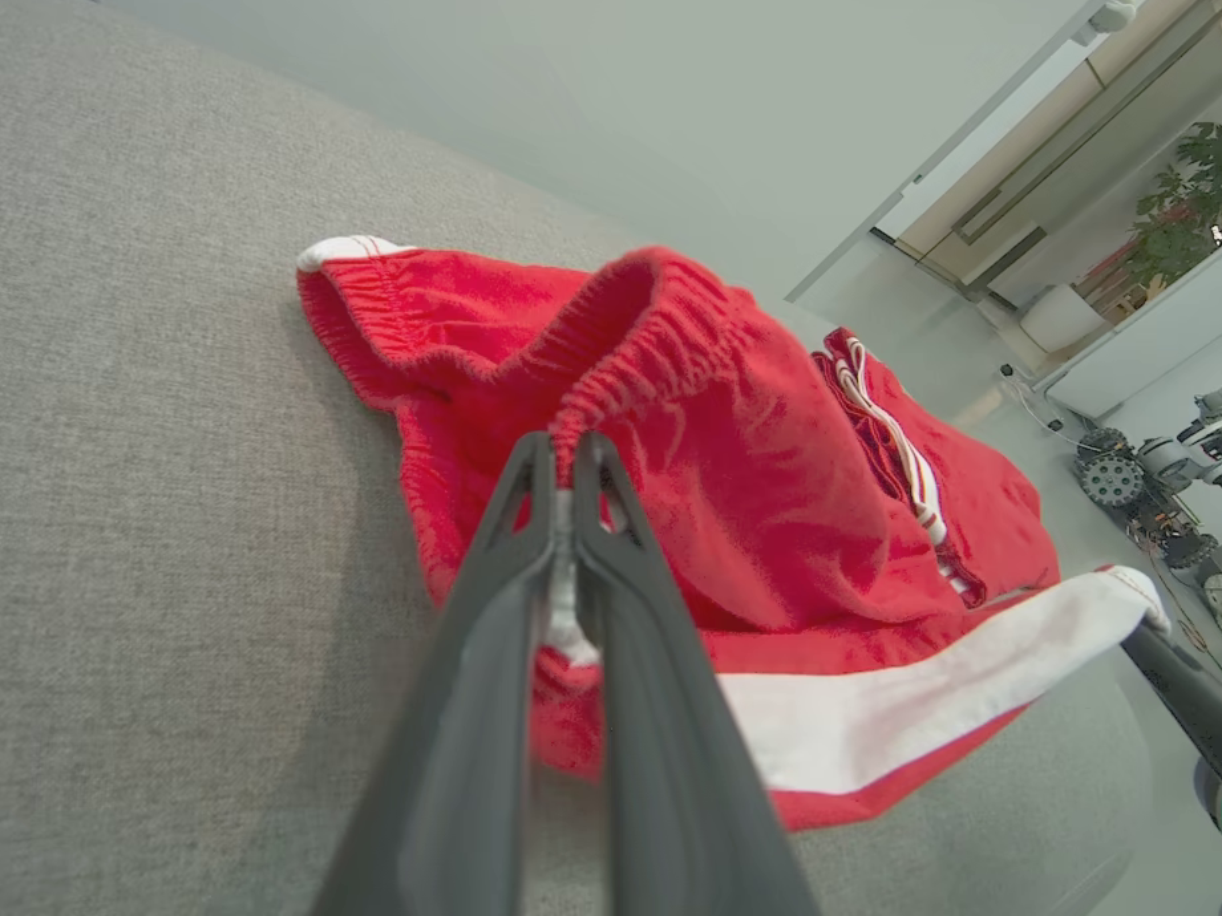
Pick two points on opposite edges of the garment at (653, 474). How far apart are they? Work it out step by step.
True size ≈ 25.7 cm
Endpoints: (304, 252), (1020, 707)
Size in the image = √((1020 - 304)² + (707 - 252)²) = 848 px
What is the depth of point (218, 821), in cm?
12.8
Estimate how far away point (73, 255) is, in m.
0.182
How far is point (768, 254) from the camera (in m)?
0.893
